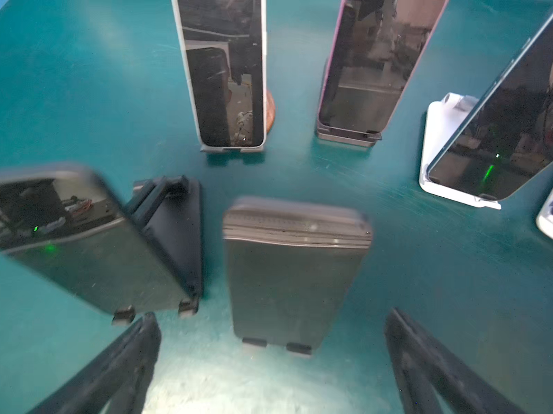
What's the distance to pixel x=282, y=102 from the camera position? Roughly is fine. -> 294 millimeters
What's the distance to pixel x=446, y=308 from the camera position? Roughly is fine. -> 218 millimeters
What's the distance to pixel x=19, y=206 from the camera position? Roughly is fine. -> 95 millimeters
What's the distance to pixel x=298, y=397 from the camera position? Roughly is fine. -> 194 millimeters
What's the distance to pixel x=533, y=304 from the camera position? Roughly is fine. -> 220 millimeters
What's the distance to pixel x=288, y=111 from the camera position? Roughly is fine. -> 289 millimeters
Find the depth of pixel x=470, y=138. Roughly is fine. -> 197 millimeters
